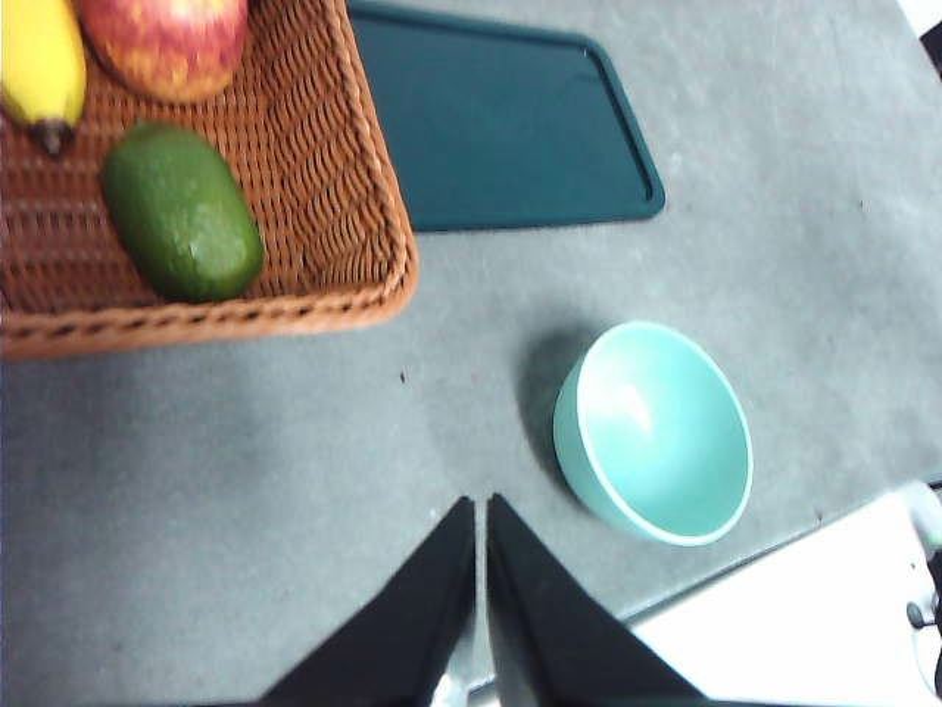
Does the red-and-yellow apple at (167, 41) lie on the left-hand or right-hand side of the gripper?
Left.

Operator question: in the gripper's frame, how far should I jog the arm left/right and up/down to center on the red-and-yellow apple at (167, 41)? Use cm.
Left by 13.5 cm / up by 9.6 cm.

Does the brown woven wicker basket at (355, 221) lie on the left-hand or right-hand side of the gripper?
Left.

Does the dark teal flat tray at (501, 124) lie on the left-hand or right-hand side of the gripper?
Right.

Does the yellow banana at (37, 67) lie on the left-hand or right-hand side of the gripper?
Left.

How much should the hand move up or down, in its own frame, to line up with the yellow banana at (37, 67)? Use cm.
Up by 8.5 cm.

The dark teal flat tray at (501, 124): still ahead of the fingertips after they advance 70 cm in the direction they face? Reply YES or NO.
NO.

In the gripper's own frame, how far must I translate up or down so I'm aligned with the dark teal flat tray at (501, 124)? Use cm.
Up by 5.8 cm.

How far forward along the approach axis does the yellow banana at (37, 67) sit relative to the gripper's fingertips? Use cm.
About 18.4 cm.

